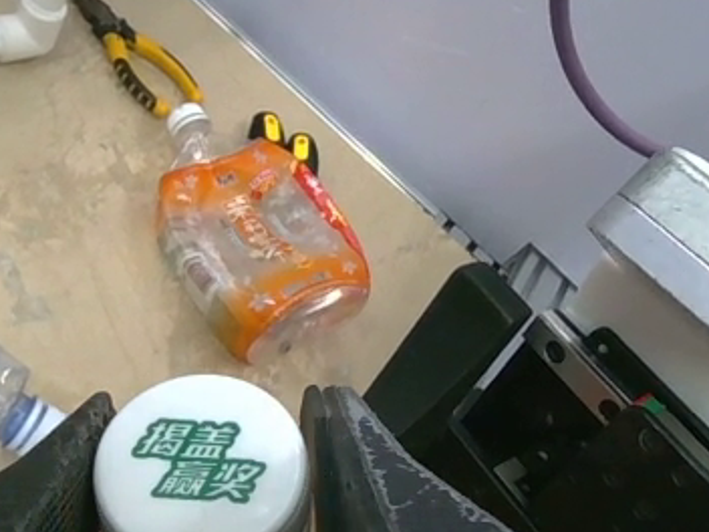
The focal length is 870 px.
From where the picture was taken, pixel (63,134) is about 61.4 cm away.
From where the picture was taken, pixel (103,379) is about 53.0 cm away.
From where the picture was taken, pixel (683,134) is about 71.7 cm away.
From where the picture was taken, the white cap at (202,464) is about 11.4 cm away.
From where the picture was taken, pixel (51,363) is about 51.6 cm away.
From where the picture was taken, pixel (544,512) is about 23.4 cm away.
